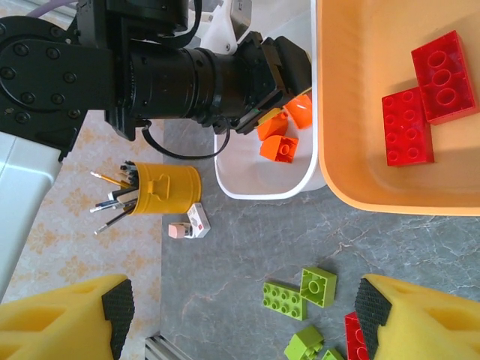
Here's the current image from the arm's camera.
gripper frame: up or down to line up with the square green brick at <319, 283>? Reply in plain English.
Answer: In the tool frame, the vertical direction toward the square green brick at <319, 283> is down.
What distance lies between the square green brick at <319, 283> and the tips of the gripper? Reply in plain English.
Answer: The square green brick at <319, 283> is located 24 cm from the end effector's fingertips.
